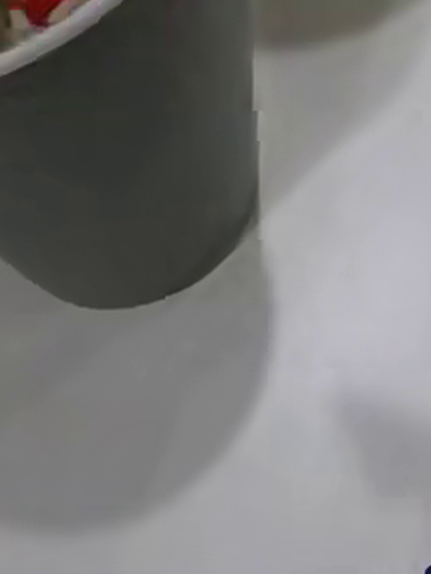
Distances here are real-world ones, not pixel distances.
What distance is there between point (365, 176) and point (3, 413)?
0.237 m

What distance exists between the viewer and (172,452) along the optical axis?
0.403 m

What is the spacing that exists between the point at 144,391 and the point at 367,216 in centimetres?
15.1

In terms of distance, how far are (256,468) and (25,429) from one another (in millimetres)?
128

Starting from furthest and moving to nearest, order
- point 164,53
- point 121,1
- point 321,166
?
point 321,166, point 164,53, point 121,1

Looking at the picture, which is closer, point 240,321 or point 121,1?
point 121,1

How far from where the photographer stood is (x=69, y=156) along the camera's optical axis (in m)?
0.287

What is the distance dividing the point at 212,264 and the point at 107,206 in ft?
0.384

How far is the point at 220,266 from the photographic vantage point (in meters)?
0.441

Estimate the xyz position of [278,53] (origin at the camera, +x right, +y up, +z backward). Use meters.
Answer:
(0.036, 0.136, -0.490)

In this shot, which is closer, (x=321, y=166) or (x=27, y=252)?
(x=27, y=252)

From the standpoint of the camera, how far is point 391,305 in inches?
16.34

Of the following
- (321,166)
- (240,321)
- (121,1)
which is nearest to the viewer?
(121,1)

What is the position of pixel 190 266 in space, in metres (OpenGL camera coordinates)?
(-0.014, 0.010, -0.419)

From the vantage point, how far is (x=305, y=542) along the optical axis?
0.374m

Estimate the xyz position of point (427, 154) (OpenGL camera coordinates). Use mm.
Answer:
(112, 69, -446)

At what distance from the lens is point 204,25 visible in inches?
11.10

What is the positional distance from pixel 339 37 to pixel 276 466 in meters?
0.254

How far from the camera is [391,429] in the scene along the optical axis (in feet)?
1.277

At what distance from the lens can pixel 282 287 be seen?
42.9 centimetres

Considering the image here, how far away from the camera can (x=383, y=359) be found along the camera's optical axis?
15.90 inches

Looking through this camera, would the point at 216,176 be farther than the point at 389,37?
No

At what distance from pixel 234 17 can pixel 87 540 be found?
0.255 m
